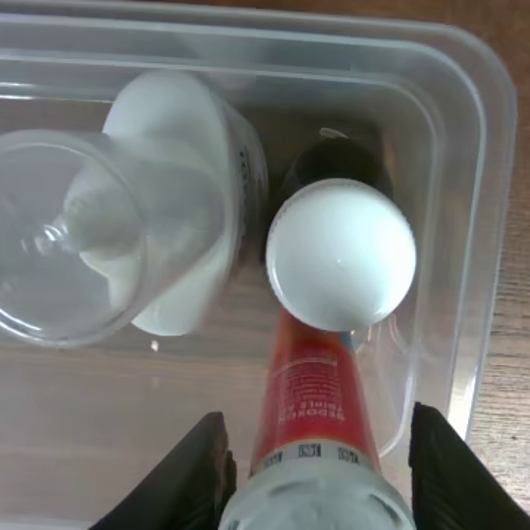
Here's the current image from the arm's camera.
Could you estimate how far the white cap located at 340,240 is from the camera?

92 millimetres

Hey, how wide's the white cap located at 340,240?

29 millimetres

